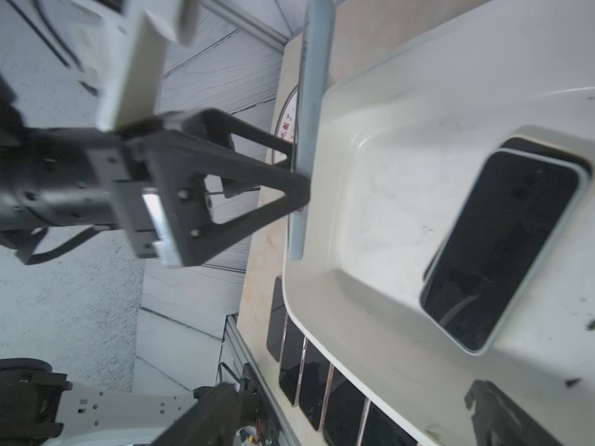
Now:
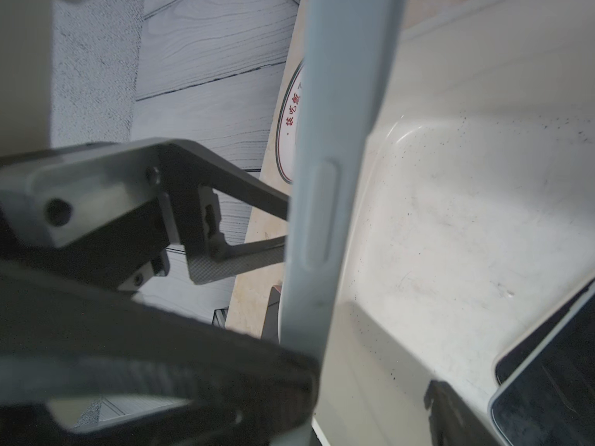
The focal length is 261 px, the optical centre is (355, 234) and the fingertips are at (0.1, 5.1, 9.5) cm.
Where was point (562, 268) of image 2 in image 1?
[455, 206]
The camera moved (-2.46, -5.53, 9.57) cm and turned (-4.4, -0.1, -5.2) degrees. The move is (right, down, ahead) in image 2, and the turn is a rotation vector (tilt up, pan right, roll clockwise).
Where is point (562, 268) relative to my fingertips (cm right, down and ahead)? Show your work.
Match in image 1: (455, 206)
Lens distortion: small
Corrected for the turn = (455, 206) rotated by (4.4, 0.1, 5.2) degrees = (460, 195)
Parallax in x = 460 - 562 = -102 px
Pixels from centre = 460 - 355 = 105 px
Depth = (focal length * move right - pixels from centre * move ahead) / parallax = (261 * (-2.46) - 105 * 9.57) / (-102) = (-642.06 - 1004.85) / (-102) = -1646.91 / (-102) = 16.1 cm
Right of the camera: about 12.8 cm
Down from the camera: about 1.9 cm
From the fingertips = (right, down, depth) - fingertips = (12.8, 1.9, 16.1) - (0.1, 5.1, 9.5) = (12.7, -3.2, 6.6) cm
Would closing now pinch that exact spot? no
